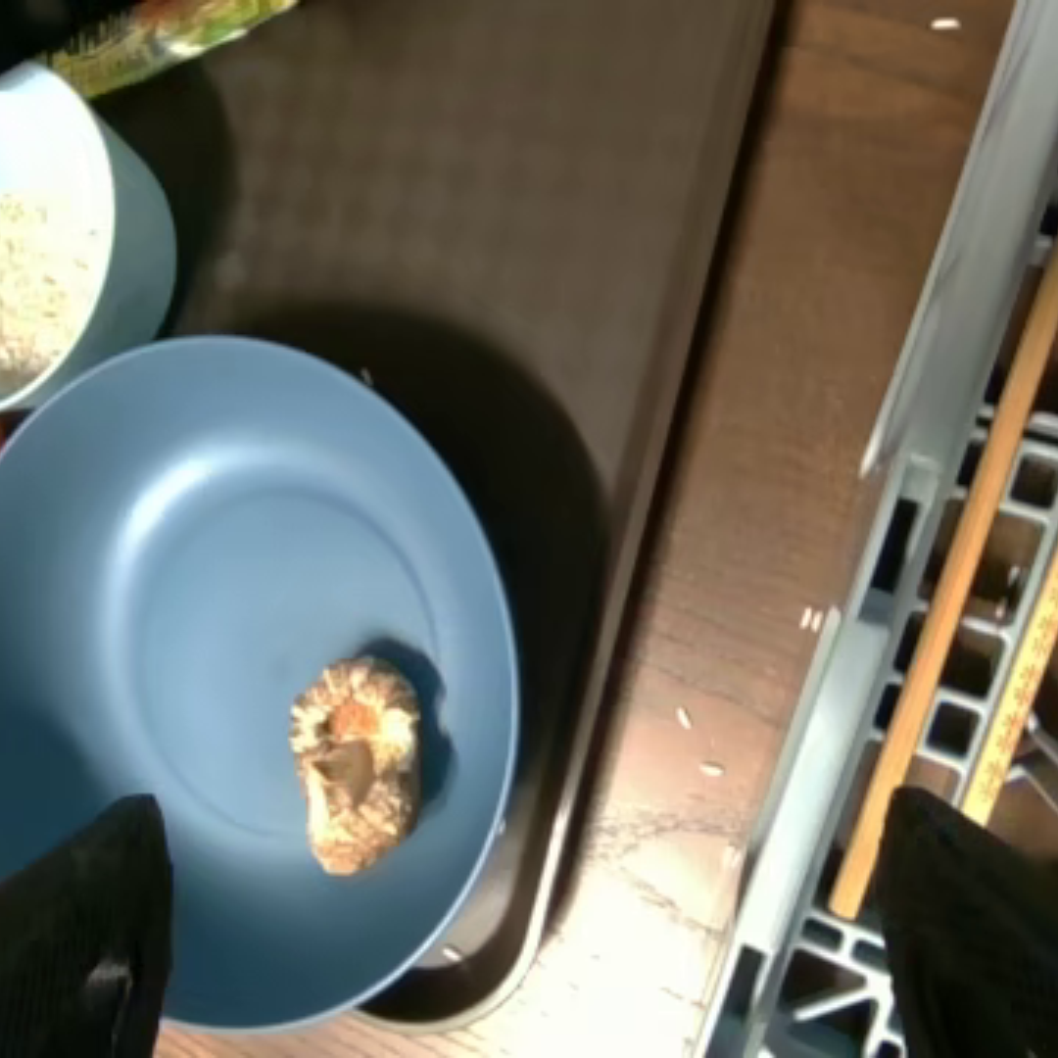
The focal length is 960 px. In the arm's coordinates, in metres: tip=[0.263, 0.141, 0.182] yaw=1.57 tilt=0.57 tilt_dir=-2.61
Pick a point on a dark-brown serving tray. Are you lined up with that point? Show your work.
Dark-brown serving tray: at (445, 163)
Spot straight below the gripper: (743, 681)
Gap right in the image ≈ -0.092 m
Gap up in the image ≈ 0.164 m
Image right, in the arm's axes = (cos(yaw), sin(yaw)) = (cos(1.57), sin(1.57)) = (0.001, 1.000)
Image up, in the arm's axes = (-sin(yaw), cos(yaw)) = (-1.000, 0.001)
Move = gap right × image right + gap up × image up = -0.092 × (0.001, 1.000) + 0.164 × (-1.000, 0.001) = (-0.164, -0.092) m
New position = tip + move = (0.263, 0.141) + (-0.164, -0.092) = (0.099, 0.049) m
Length of the move = √((-0.164)² + (-0.092)²) = 0.188 m
Lined up (within 0.02 m)? 0.188 ≥ 0.02, so no
